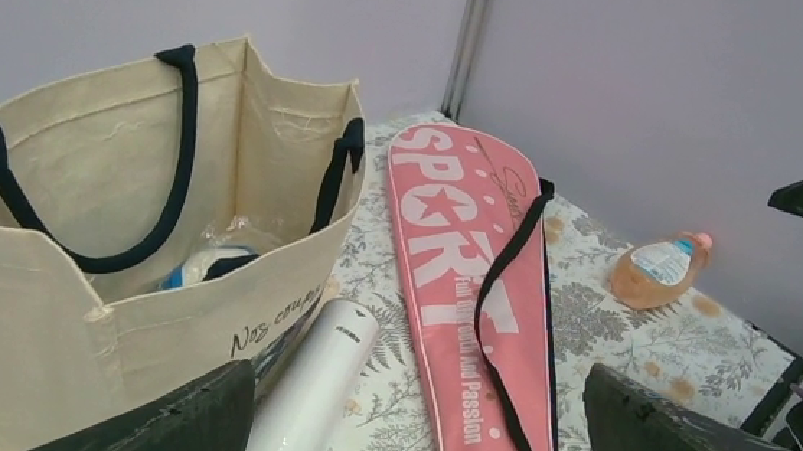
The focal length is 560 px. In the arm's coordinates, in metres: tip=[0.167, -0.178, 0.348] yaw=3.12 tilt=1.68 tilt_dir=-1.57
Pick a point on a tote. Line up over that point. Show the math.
Tote: at (98, 179)
Going straight down, the gripper lands: below the image
Offset right in the image: about -0.225 m
Offset up in the image: about 0.279 m
Image right, in the arm's axes = (cos(yaw), sin(yaw)) = (cos(3.12), sin(3.12)) = (-1.000, 0.022)
Image up, in the arm's axes = (-sin(yaw), cos(yaw)) = (-0.022, -1.000)
Move = offset right * image right + offset up * image up = -0.225 * (-1.000, 0.022) + 0.279 * (-0.022, -1.000) = (0.219, -0.284) m
New position = tip + move = (0.167, -0.178) + (0.219, -0.284) = (0.386, -0.462) m
Length of the move = sqrt(0.219^2 + (-0.284)^2) = 0.359 m
Lined up before moving (within 0.02 m)? 0.359 >= 0.02, so no
